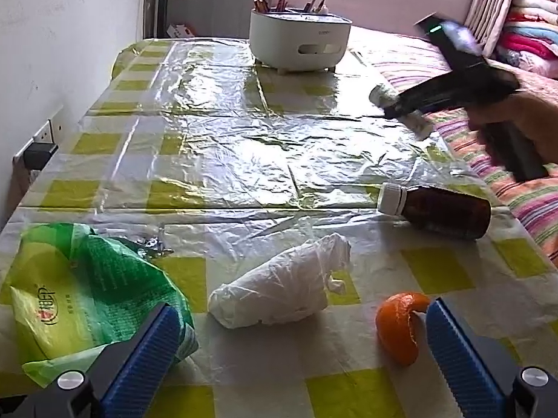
How wide is the brown bottle, for grasping purposes in centimeters?
Answer:
4.3 cm
depth from camera for the brown bottle
In centimeters, please.
Answer:
34.2 cm
